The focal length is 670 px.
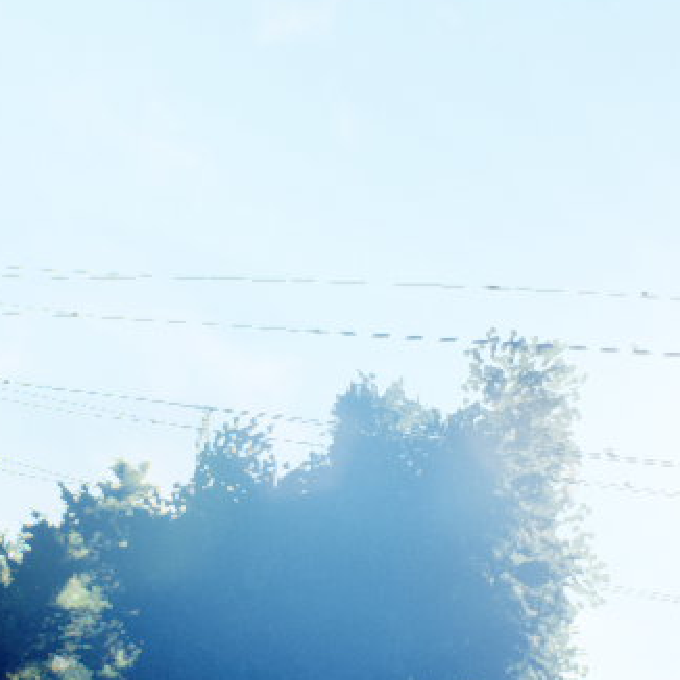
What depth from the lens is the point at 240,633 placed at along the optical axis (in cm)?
3290

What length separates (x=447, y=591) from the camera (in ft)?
92.6

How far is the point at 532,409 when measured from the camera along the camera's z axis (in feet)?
108

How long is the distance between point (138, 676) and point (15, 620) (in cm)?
793

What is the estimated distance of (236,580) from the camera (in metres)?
29.2

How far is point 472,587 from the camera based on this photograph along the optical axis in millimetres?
27229

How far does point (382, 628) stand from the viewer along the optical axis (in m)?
25.4

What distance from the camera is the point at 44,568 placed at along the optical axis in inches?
1753

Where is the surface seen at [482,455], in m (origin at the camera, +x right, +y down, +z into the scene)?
(6.19, 5.29, 27.31)

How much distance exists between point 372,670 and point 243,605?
24.8 feet

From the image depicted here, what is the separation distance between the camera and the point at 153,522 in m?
36.3

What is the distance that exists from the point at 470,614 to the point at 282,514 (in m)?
12.8

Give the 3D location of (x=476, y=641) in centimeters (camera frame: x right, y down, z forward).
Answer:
(783, 1751, 3494)

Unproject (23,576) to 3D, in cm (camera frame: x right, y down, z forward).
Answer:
(-2014, 1610, 4410)

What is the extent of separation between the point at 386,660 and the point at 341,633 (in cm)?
212

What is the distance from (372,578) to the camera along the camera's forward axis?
26.9m
